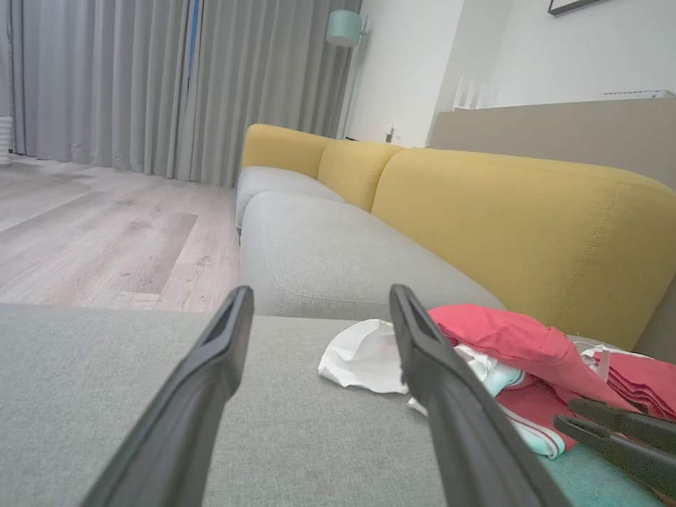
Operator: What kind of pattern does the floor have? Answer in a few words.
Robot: Pale wood-grain planks
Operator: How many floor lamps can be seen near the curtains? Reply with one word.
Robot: One
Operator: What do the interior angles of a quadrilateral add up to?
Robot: The interior angles of a quadrilateral add up to 360 degrees.
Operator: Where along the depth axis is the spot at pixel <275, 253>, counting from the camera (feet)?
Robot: 2.5 feet
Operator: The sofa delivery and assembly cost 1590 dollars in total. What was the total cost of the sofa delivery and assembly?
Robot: The total cost was 1590 dollars.
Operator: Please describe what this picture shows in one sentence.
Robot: Two dark gripper fingers reach over a grey cushioned surface with red and white fabric on it, with a yellow and grey sofa, grey curtains and a lamp in the background.
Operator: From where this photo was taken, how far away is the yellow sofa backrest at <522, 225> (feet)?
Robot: 2.8 feet
